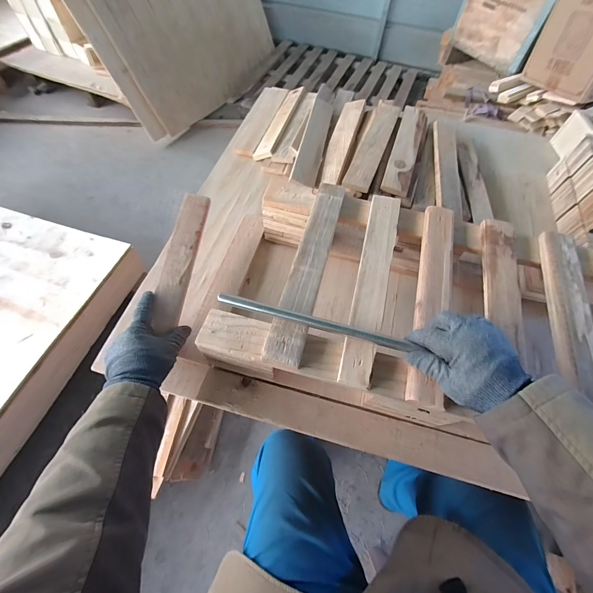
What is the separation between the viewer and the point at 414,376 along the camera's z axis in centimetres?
37.8

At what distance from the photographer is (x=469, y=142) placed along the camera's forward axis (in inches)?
31.81

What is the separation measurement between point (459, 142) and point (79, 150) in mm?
2002

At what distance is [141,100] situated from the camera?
1645mm

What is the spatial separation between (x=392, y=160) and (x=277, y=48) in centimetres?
231.3

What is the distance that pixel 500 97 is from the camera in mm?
1274

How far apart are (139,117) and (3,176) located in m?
0.768

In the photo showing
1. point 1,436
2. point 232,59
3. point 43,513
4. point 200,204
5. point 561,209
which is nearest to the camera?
point 43,513

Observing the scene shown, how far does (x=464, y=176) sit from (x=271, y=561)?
881 mm

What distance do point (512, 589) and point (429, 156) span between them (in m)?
0.830

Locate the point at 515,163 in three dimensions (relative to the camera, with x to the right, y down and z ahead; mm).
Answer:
(609, -369, 794)

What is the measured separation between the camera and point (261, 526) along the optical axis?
469mm

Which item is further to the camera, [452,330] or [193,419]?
[193,419]

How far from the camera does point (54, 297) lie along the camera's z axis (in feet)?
3.091

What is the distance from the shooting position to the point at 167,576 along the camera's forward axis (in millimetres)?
840

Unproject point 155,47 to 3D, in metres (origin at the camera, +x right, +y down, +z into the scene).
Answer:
(-0.811, -1.427, 1.642)

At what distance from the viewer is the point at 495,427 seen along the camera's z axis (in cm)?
31.6

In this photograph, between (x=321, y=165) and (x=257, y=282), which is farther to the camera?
(x=321, y=165)

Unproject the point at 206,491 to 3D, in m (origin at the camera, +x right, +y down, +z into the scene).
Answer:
(-0.291, 0.628, 0.923)

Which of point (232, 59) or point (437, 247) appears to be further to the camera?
point (232, 59)

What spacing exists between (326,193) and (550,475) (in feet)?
1.582

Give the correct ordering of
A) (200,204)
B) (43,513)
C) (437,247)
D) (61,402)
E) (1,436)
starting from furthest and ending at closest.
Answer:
(61,402) → (1,436) → (200,204) → (437,247) → (43,513)

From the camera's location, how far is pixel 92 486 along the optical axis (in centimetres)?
28.0
